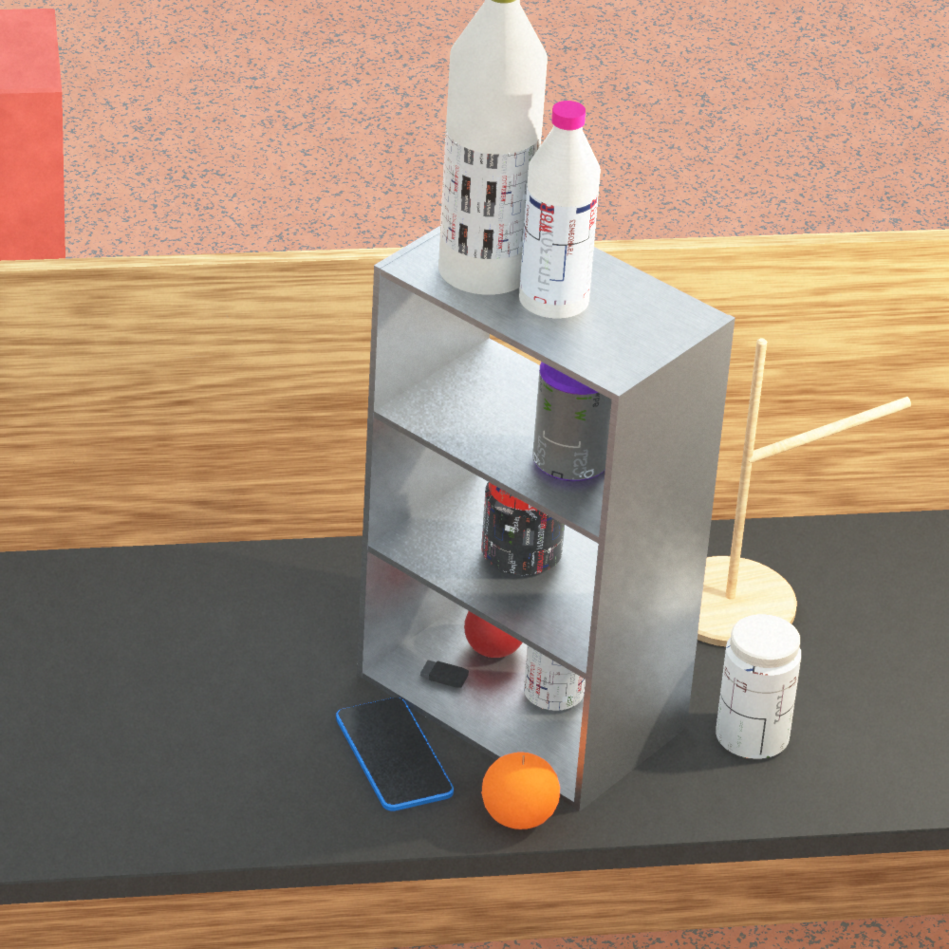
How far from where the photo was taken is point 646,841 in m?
3.49

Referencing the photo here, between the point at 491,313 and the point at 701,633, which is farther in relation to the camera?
the point at 701,633

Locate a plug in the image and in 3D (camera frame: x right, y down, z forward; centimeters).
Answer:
(444,673), at (-3.1, 20.4, 365.2)

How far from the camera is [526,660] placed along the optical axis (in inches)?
142.44

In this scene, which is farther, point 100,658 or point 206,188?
point 206,188

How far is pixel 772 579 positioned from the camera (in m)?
3.81

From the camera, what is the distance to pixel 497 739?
3588mm

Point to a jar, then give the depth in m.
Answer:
(758, 686), 3.531 m

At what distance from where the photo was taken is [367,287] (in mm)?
3858

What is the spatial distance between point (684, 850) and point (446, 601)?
40.7 centimetres

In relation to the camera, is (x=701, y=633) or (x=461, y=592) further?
(x=701, y=633)

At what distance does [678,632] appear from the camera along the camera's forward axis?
138.49 inches

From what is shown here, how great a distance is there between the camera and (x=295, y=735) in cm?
358.8

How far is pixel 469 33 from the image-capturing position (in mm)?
3199

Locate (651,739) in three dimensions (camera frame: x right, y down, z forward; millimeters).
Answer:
(178, 266, 3577)

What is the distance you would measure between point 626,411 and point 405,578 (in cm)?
48.6

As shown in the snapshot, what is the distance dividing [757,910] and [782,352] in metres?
0.88

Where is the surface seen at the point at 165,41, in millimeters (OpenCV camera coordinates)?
(-538, -755, 6208)

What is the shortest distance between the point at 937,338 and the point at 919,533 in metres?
0.24
